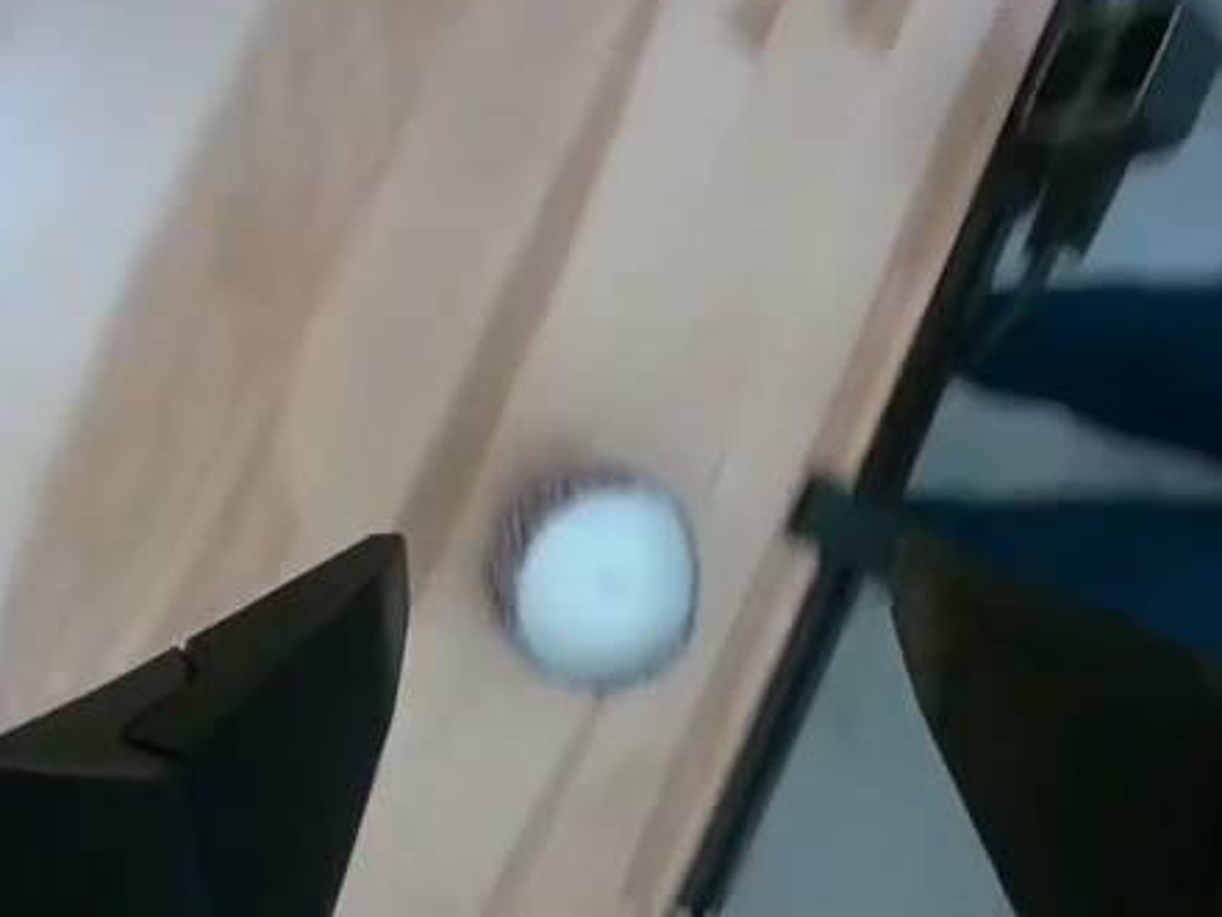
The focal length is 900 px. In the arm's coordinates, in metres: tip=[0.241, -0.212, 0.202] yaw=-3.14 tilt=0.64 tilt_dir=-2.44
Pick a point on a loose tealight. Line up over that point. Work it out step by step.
Loose tealight: at (604, 584)
Spot straight below the gripper: (318, 520)
Offset right in the picture: about 0.073 m
Offset up in the picture: about -0.018 m
Picture right, in the arm's axes = (cos(yaw), sin(yaw)) = (cos(-3.14), sin(-3.14)) = (-1.000, -0.002)
Picture up, in the arm's axes = (-sin(yaw), cos(yaw)) = (0.002, -1.000)
Move = offset right * picture right + offset up * picture up = 0.073 * (-1.000, -0.002) + (-0.018) * (0.002, -1.000) = (-0.073, 0.018) m
Goal = tip + move = (0.241, -0.212) + (-0.073, 0.018) = (0.168, -0.194) m
Distance to move = sqrt((-0.073)^2 + 0.018^2) = 0.075 m
Already lined up (within 0.02 m)? 0.075 >= 0.02, so no
